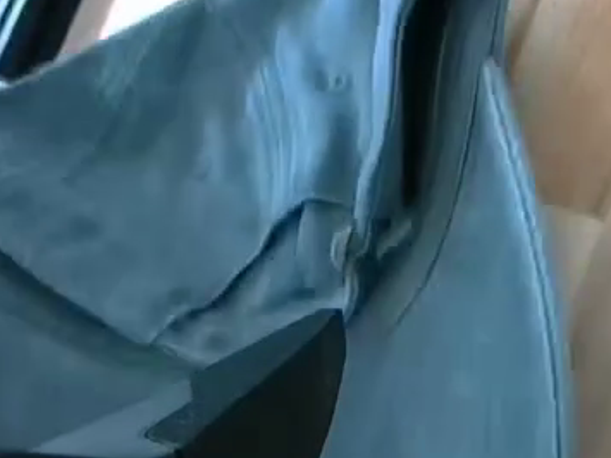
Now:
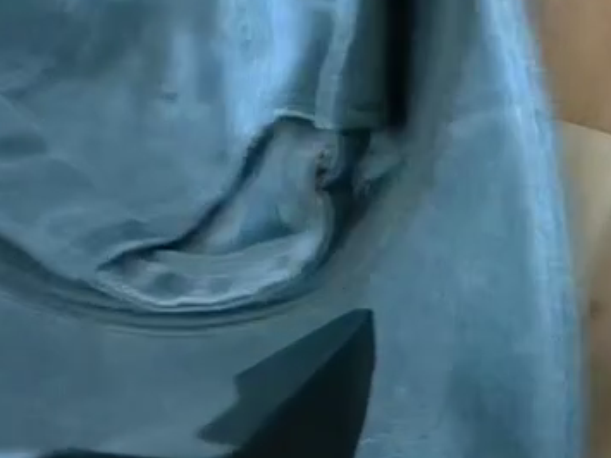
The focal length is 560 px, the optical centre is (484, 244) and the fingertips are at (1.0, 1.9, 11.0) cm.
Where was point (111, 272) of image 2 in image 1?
[169, 336]
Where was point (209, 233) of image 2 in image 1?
[240, 295]
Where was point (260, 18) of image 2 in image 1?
[284, 108]
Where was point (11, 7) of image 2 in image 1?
[61, 100]
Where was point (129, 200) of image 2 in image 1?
[173, 269]
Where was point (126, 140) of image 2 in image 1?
[165, 214]
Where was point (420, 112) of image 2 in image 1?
[430, 197]
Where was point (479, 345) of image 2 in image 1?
[485, 392]
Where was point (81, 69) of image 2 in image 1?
[120, 154]
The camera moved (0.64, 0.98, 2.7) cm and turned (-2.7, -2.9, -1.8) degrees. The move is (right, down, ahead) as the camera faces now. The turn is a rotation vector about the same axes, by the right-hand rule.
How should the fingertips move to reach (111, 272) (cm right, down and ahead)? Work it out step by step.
Match in image 1: (169, 336)
Lens distortion: small
Without the rotation = (169, 336) rotated by (2.7, 2.9, 1.8) degrees = (205, 298)
Disparity in x = 205 − 111 = 94 px
Pixels from centre = 205 − 484 = -279 px
Depth = (focal length × move right − pixels from centre × move ahead) / disparity = (560 × 0.64 − (-279) × 2.7) / 94 = (358.4 − (-753.3)) / 94 = 1111.7 / 94 = 11.8 cm
Right of the camera = (x − centre x) × depth / focal length = (111 − 484) × 11.8 / 560 = -7.9 cm
Down from the camera = (y − centre y) × depth / focal length = (272 − 244) × 11.8 / 560 = 0.6 cm
From the fingertips = (right, down, depth) − fingertips = (-7.9, 0.6, 11.8) − (1.0, 1.9, 11.0) = (-8.9, -1.3, 0.8) cm
Between the fingers? no
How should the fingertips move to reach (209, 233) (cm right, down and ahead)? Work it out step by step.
Match in image 1: (240, 295)
Lens distortion: small
Without the rotation = (240, 295) rotated by (2.7, 2.9, 1.8) degrees = (273, 261)
Disparity in x = 273 − 209 = 64 px
Pixels from centre = 273 − 484 = -211 px
Depth = (focal length × move right − pixels from centre × move ahead) / disparity = (560 × 0.64 − (-211) × 2.7) / 64 = (358.4 − (-569.7)) / 64 = 928.1 / 64 = 14.5 cm
Right of the camera = (x − centre x) × depth / focal length = (209 − 484) × 14.5 / 560 = -7.1 cm
Down from the camera = (y − centre y) × depth / focal length = (233 − 244) × 14.5 / 560 = -0.3 cm
From the fingertips = (right, down, depth) − fingertips = (-7.1, -0.3, 14.5) − (1.0, 1.9, 11.0) = (-8.1, -2.2, 3.5) cm
Between the fingers? no
